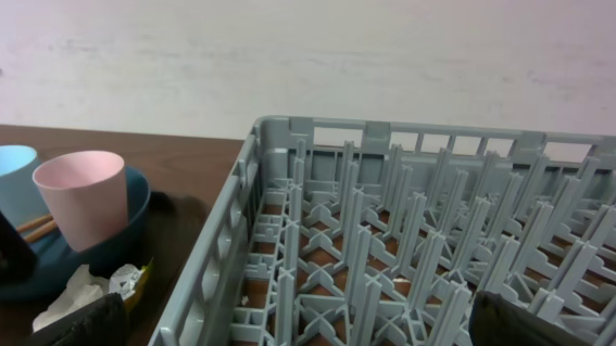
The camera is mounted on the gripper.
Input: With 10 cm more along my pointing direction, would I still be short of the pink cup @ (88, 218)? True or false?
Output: true
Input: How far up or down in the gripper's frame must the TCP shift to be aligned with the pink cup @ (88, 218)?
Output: Go 7.8 cm down.
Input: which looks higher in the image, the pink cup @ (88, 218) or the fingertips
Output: The pink cup @ (88, 218) is higher in the image.
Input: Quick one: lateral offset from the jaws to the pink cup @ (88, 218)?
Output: Something like 18.1 cm to the left.
